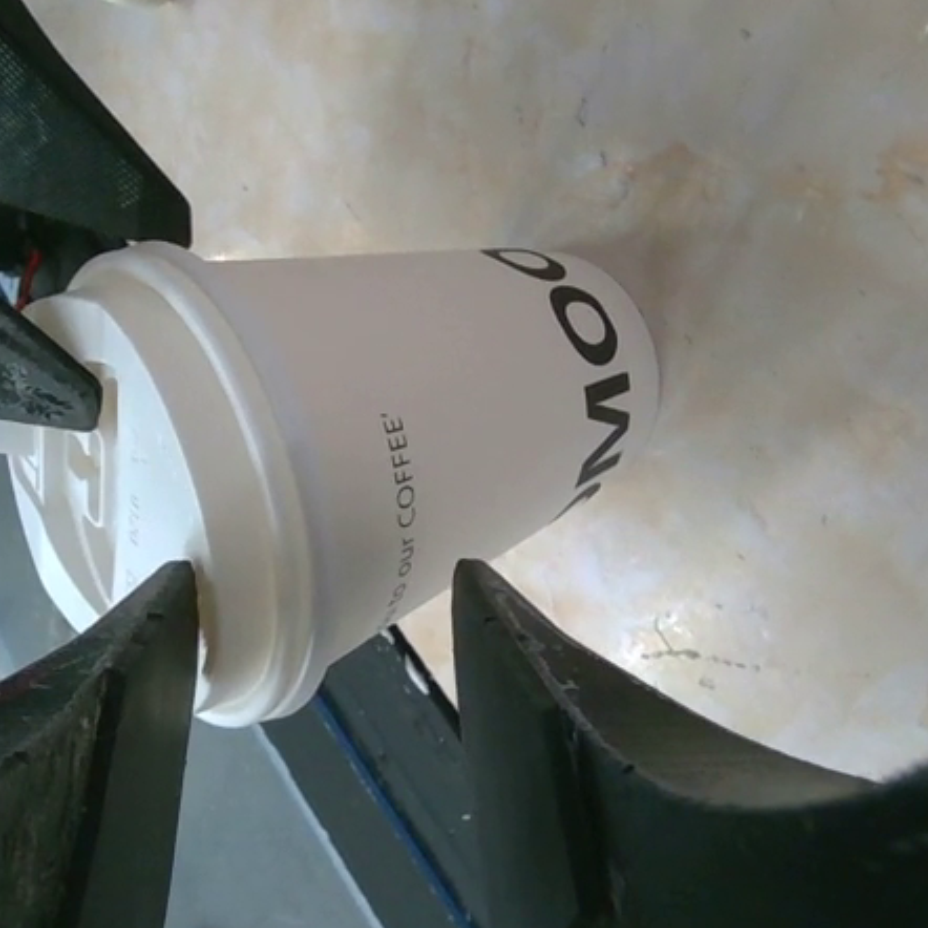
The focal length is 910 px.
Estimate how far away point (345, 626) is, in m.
0.146
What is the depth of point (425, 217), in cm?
25.5
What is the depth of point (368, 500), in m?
0.143
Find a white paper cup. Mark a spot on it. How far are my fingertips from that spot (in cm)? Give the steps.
Where the fingertips would meet: pixel (329, 579), depth: about 14.9 cm
White paper cup: pixel (368, 414), depth: about 14.6 cm
Forward = object depth - fingertip depth = 14.6 - 14.9 = -0.3 cm
Right of the fingertips: about 0.6 cm
Down from the fingertips: about -2.7 cm
Distance = sqrt(forward^2 + right^2 + down^2) = sqrt((-0.3)^2 + 0.6^2 + (-2.7)^2) = 2.8 cm
